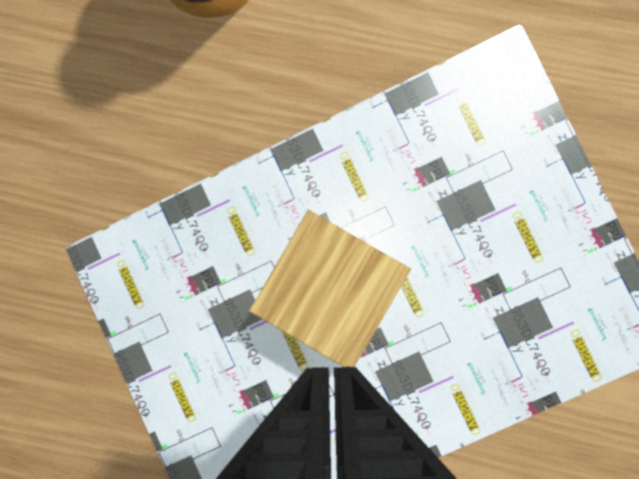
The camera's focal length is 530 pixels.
Seen from the camera, the book located at 425,196 lies at a depth of 213 millimetres.
Comparing the cube located at 329,289 with point 110,322, the object at greater depth is point 110,322.
The vector from the book located at 425,196 to the cube located at 329,289 has a length of 64 millimetres.
Seen from the camera, point 555,164 lies at a depth of 209 millimetres.
Between point 346,163 and point 230,8, the distance is 84 millimetres.
